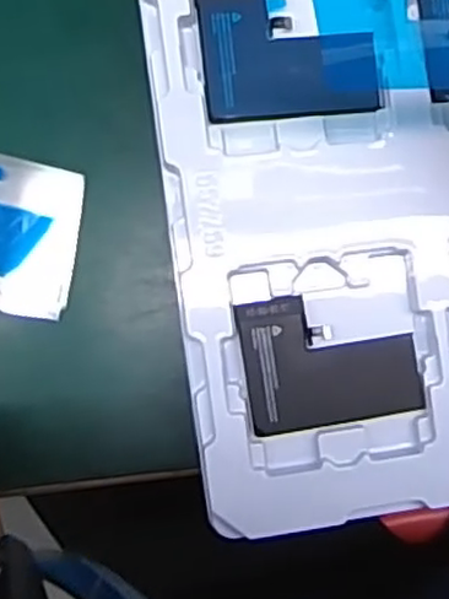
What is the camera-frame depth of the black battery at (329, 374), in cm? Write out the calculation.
Edge pixels: (244, 373), (414, 345)
Actual span parallel to the image plane ≈ 7.6 cm
Span in the image = √((414 − 244)² + (373 − 345)²) = 172 px
Focal length ≈ 780 px
Distance from the camera = focal length × actual span ÷ span in the image = 780 × 7.6 ÷ 172 = 34.5 cm
